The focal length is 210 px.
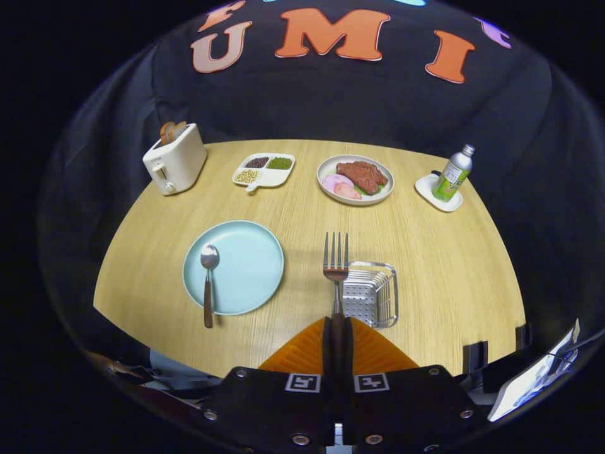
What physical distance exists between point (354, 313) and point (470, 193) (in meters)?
0.56

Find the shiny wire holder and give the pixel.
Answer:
(374, 293)

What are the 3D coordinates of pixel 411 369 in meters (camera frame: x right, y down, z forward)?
(0.042, 0.069, 0.057)

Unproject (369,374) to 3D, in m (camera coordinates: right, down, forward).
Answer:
(0.024, 0.069, 0.060)

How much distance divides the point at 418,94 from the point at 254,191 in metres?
0.64

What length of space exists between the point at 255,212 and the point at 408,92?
2.111 ft

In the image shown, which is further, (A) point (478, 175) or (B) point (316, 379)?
(A) point (478, 175)

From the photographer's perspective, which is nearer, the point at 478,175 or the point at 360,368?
the point at 360,368

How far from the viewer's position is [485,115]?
16.18 inches

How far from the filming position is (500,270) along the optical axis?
0.31 metres

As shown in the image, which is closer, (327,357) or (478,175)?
(327,357)

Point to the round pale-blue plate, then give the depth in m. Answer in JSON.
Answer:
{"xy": [245, 268], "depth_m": 0.363}

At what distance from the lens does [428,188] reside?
48.0 centimetres

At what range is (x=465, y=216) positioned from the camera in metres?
0.42

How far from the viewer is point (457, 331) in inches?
9.64

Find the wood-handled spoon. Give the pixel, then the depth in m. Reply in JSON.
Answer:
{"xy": [208, 277], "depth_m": 0.333}

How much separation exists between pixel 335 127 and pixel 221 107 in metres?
0.47

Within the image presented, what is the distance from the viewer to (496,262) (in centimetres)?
32.2

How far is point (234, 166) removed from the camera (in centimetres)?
59.9

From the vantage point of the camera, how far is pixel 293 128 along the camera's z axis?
0.70 m

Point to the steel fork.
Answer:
[336, 268]
